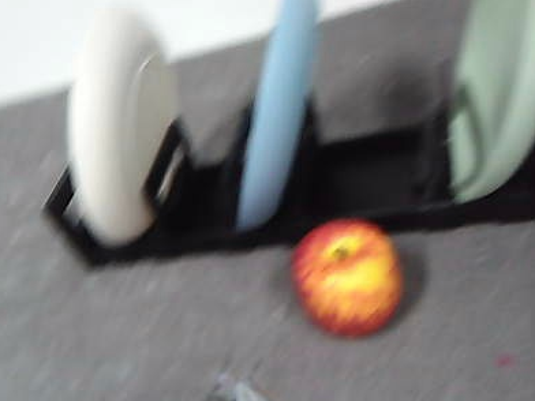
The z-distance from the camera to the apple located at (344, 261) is 15 in.
